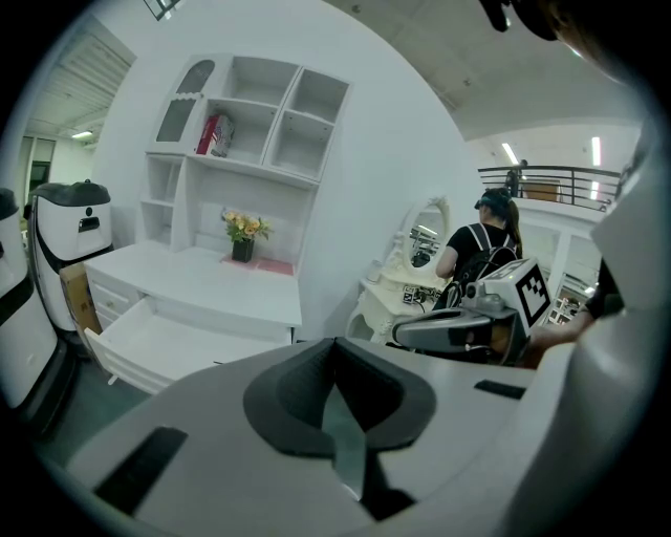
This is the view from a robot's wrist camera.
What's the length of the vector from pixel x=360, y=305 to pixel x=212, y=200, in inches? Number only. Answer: 50.0
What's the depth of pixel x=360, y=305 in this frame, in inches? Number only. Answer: 47.2
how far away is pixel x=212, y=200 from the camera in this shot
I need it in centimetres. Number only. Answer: 81.3
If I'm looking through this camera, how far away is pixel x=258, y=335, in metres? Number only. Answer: 0.526
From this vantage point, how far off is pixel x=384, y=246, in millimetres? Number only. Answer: 1226
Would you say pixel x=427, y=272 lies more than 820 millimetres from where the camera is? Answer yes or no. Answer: Yes.
